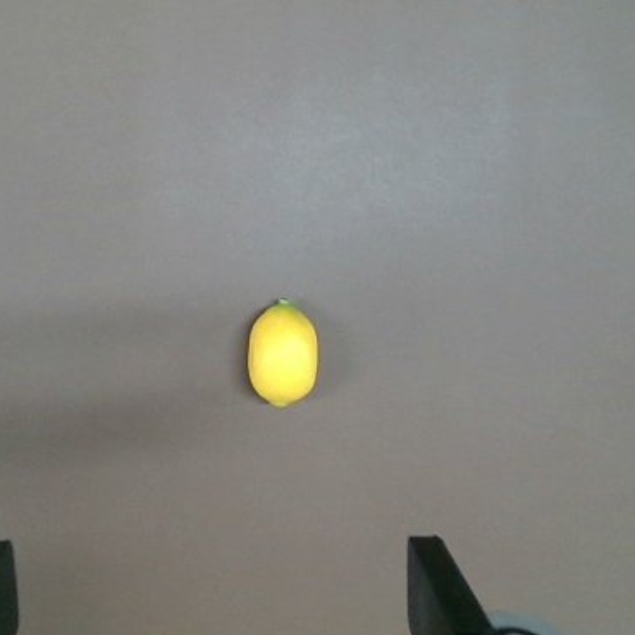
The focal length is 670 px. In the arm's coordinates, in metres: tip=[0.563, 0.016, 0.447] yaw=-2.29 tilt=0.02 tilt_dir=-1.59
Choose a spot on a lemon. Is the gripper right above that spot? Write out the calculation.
Lemon: pixel (281, 336)
Going straight down, the gripper lands at: (234, 319)
Gap right in the picture ≈ 0.039 m
Gap up in the picture ≈ -0.008 m
Picture right, in the arm's axes = (cos(yaw), sin(yaw)) = (cos(-2.29), sin(-2.29)) = (-0.659, -0.752)
Picture up, in the arm's axes = (-sin(yaw), cos(yaw)) = (0.752, -0.659)
Move = gap right · picture right + gap up · picture up = 0.039 · (-0.659, -0.752) + (-0.008) · (0.752, -0.659) = (-0.032, -0.024) m
Target = tip + move = (0.563, 0.016) + (-0.032, -0.024) = (0.531, -0.008) m
Length of the move = √((-0.032)² + (-0.024)²) = 0.040 m
Lined up (within 0.02 m)? 0.040 ≥ 0.02, so no
